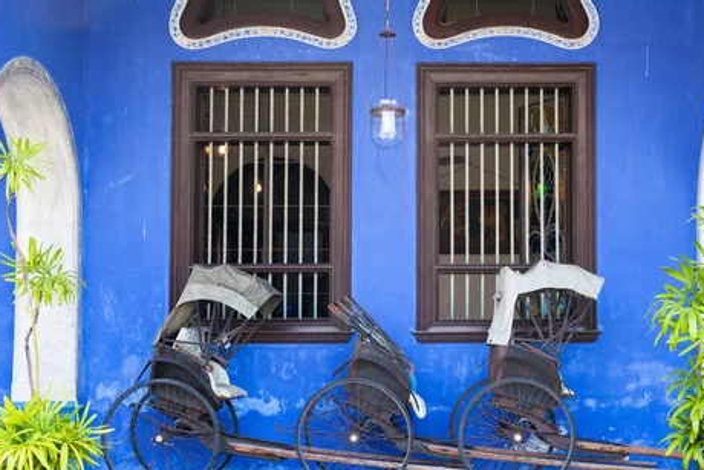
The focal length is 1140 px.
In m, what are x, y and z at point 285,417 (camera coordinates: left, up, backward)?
(0.50, -1.37, -8.57)

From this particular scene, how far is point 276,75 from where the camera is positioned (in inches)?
343

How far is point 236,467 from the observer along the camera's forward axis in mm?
8546

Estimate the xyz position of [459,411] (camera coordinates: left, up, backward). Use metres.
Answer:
(-0.80, -1.30, -8.41)

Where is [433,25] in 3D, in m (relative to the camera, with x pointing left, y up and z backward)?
(-0.63, 1.61, -8.69)

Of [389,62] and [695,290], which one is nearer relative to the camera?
[695,290]

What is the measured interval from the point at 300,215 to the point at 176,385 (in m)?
1.82

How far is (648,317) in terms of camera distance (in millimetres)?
8518

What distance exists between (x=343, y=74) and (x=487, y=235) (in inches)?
65.9

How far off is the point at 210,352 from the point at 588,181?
3.11 m

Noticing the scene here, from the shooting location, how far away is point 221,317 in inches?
326

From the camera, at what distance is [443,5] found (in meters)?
8.78

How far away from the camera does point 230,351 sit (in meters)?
8.22

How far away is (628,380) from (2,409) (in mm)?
4538

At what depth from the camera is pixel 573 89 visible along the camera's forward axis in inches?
342

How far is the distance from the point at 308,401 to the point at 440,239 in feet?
5.57

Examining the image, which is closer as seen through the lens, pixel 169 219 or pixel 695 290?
pixel 695 290

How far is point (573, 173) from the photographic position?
8.68 metres

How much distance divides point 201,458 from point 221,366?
0.90m

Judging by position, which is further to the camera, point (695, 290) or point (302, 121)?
point (302, 121)

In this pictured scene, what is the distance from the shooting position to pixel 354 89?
8.68 meters
